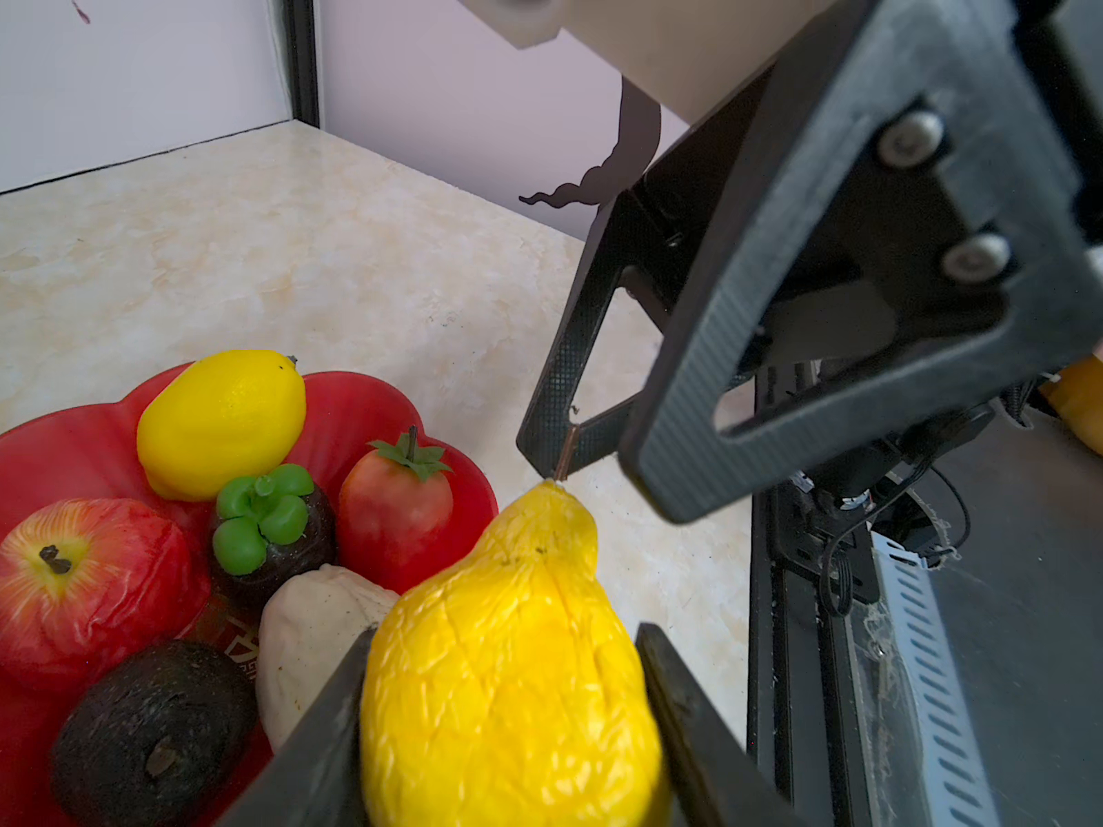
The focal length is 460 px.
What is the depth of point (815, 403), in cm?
7.6
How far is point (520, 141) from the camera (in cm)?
64.6
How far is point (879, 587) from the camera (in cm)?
32.2
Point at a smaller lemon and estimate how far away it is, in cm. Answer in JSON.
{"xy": [223, 423], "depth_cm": 22.4}
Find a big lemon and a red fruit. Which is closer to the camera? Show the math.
Big lemon: pixel (507, 721), depth ≈ 6.4 cm
Red fruit: pixel (94, 584), depth ≈ 17.1 cm
Depths: 6.4 < 17.1
Answer: big lemon
